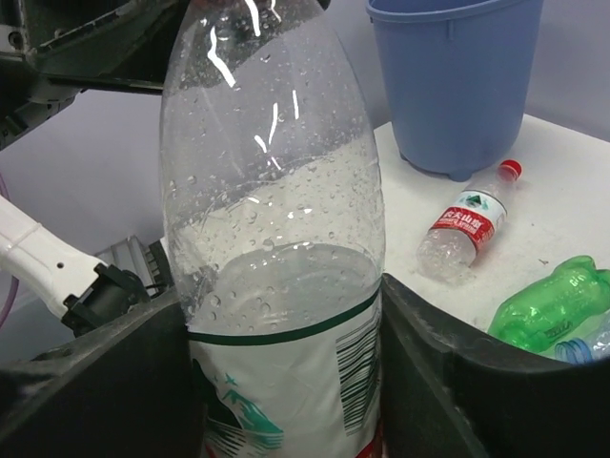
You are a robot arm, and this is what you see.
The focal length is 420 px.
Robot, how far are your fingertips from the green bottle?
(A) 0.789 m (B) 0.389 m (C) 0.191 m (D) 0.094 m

(B) 0.389 m

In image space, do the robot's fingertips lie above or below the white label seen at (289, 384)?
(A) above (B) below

(A) above

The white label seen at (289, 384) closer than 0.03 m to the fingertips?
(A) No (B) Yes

(A) No

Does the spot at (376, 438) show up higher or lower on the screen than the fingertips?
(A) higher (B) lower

(B) lower

